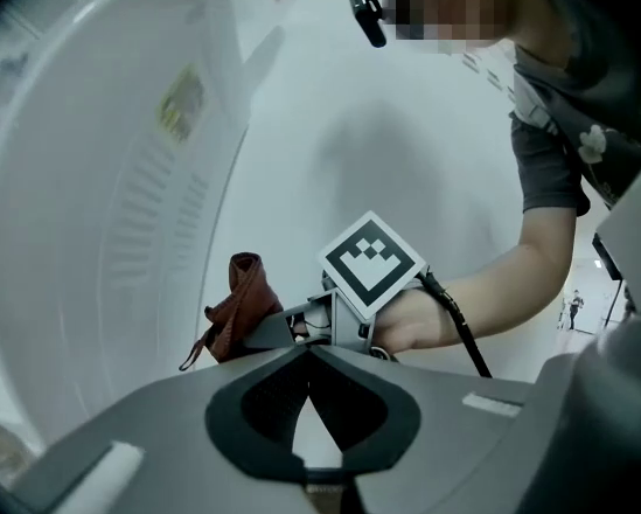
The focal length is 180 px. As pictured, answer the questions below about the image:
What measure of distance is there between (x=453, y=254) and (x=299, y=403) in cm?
37.3

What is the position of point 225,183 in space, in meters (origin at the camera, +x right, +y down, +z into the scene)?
(-0.163, -0.129, 0.271)

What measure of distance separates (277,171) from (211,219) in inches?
5.39

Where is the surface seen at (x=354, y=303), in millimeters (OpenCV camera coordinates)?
(26, 36, 133)

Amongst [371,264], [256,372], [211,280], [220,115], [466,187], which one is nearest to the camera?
[256,372]

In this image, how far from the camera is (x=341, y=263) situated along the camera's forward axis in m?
0.14

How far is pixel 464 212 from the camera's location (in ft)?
1.05

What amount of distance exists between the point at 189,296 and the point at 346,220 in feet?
0.92

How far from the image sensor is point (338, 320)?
0.14 metres

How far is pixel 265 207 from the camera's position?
0.28m

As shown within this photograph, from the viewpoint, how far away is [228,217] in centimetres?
27.1

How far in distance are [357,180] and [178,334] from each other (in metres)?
0.39

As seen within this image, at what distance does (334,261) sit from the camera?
0.474 feet

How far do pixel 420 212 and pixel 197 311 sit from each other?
1.445ft

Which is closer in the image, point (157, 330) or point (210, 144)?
point (157, 330)

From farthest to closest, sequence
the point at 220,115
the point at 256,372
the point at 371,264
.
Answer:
1. the point at 220,115
2. the point at 371,264
3. the point at 256,372

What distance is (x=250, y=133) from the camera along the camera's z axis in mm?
277

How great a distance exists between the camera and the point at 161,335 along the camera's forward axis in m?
0.16

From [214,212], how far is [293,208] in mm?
133

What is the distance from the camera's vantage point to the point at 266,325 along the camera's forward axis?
15.0cm

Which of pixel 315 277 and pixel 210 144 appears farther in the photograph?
pixel 315 277

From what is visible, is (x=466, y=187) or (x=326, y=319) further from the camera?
(x=466, y=187)

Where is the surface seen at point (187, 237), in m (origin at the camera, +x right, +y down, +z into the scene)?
(-0.177, -0.027, 0.198)
